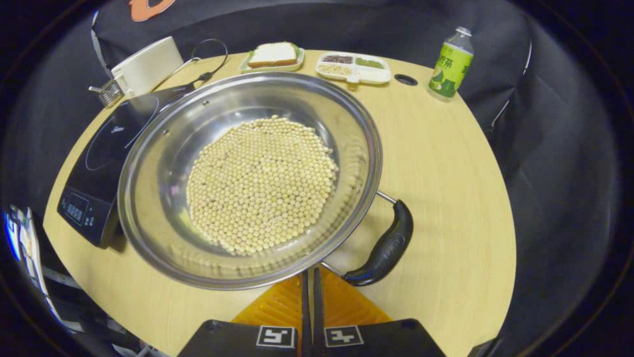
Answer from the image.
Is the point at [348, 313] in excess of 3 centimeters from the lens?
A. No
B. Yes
B.
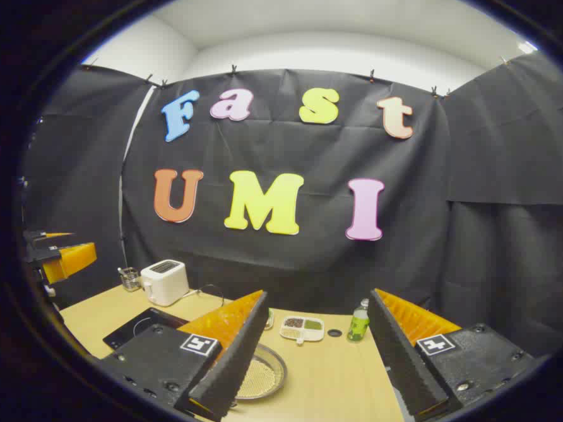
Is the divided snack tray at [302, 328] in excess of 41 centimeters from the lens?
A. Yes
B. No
A.
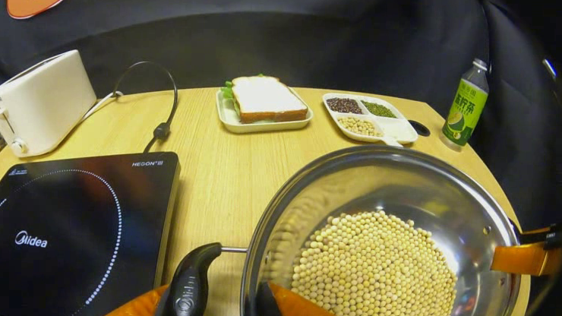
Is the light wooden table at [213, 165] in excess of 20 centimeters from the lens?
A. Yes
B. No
A.
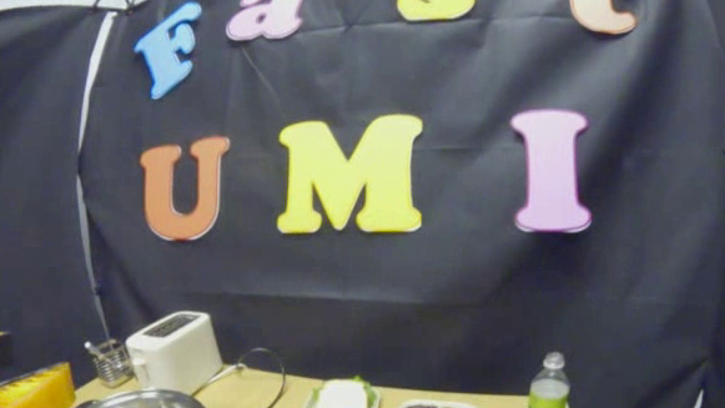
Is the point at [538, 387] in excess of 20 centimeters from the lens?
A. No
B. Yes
B.
